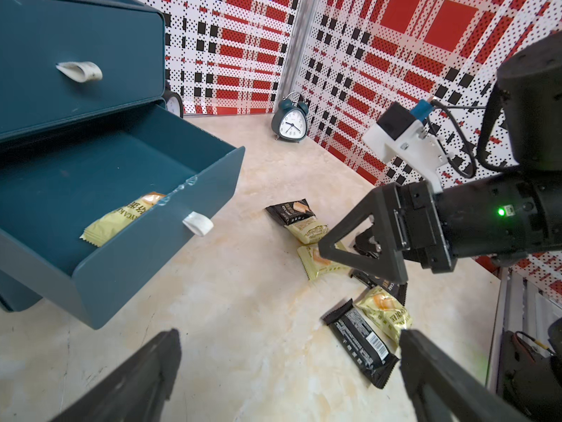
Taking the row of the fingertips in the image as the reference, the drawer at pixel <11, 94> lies above it.
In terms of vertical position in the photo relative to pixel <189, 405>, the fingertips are further up.
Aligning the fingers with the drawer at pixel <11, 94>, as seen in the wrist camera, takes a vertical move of 8.1 cm up.
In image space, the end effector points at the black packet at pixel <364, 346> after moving down.
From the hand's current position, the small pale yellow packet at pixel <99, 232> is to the left.
